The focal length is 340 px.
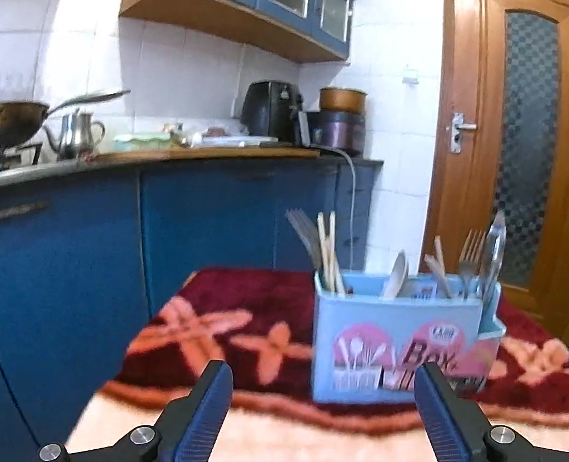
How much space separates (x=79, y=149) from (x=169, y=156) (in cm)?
45.9

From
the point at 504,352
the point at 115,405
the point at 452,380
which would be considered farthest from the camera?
the point at 504,352

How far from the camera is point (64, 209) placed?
543 mm

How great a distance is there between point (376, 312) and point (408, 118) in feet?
4.891

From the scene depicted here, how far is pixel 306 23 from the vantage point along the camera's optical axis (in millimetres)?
1285

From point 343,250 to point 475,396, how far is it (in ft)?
4.117

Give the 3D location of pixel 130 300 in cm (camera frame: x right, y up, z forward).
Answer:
(-34.4, -14.2, 69.3)

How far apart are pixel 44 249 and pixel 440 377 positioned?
2.135ft

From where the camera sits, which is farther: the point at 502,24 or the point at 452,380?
the point at 502,24

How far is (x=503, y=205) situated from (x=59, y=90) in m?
1.753

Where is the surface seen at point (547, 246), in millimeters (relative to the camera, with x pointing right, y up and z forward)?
(1145, -32, 1189)

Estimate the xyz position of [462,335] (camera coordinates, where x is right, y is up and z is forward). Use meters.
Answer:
(0.159, -0.091, 0.268)

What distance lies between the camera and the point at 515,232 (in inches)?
49.82

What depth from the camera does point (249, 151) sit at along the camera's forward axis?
2.843 feet

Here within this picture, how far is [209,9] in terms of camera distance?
3.294ft

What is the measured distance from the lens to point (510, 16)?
1.074 metres

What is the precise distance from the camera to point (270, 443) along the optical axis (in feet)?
0.758

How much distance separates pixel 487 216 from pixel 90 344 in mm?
1504

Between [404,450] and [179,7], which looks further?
[179,7]

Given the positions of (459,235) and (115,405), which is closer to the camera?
(115,405)

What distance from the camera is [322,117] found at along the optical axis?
149.8 cm

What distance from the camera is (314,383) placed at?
0.971ft

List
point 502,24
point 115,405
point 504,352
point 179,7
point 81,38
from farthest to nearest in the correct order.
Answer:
point 502,24 > point 179,7 > point 81,38 > point 504,352 > point 115,405
